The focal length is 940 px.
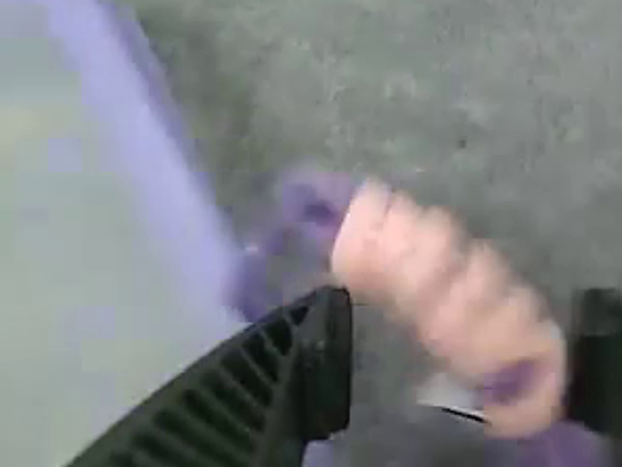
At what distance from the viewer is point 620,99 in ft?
0.893

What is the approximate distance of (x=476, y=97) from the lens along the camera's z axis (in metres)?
0.266

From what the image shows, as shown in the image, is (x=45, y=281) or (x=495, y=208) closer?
(x=45, y=281)

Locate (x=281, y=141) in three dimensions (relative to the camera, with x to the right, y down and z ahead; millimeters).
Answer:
(-8, -24, 250)

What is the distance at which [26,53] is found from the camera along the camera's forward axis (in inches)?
9.56

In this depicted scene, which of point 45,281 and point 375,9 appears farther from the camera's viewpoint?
point 375,9

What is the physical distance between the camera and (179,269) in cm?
22.6

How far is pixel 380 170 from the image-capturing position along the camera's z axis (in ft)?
0.821

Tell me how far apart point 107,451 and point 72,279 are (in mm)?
130

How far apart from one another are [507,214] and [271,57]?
0.079 m

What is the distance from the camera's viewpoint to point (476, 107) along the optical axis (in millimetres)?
263

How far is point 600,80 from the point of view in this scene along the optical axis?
27.4 centimetres

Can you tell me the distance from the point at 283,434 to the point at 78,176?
0.141 m

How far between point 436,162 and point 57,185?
0.095m

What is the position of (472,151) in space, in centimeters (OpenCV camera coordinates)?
(4.4, -2.2, 25.6)

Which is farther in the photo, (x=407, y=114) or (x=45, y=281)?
(x=407, y=114)

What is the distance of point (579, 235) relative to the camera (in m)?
0.248

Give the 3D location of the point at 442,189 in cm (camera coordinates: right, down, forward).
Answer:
(3.5, -1.1, 25.0)

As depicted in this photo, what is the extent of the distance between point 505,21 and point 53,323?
15.4cm

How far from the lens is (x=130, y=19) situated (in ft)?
0.860

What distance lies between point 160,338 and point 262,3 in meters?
0.105
